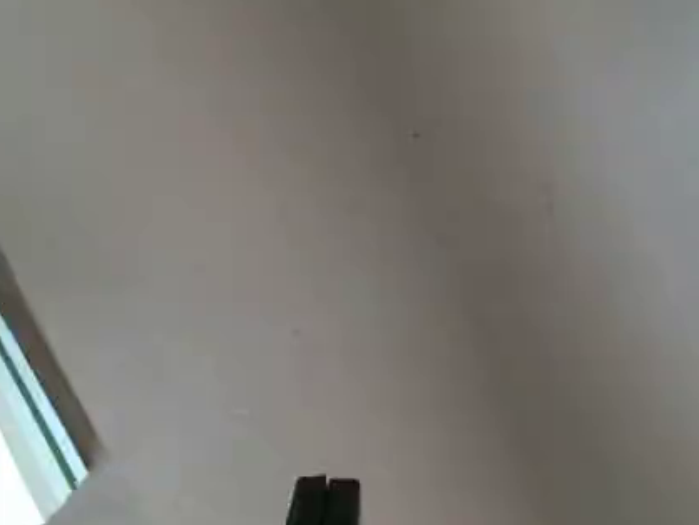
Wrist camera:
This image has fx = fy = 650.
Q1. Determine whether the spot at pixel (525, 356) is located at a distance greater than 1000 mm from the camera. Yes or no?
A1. no

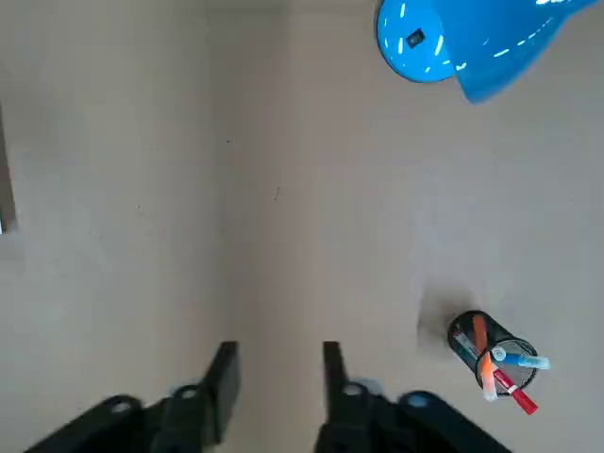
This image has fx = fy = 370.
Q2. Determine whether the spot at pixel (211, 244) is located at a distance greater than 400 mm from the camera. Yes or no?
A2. yes

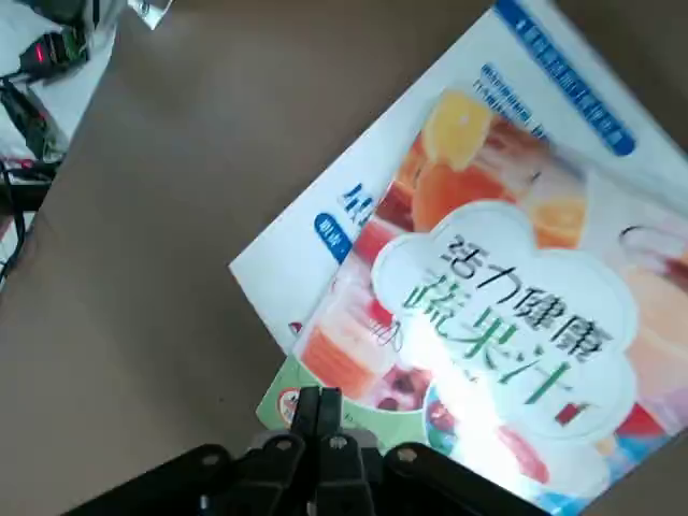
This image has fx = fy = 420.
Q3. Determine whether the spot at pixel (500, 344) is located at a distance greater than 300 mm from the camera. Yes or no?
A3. no

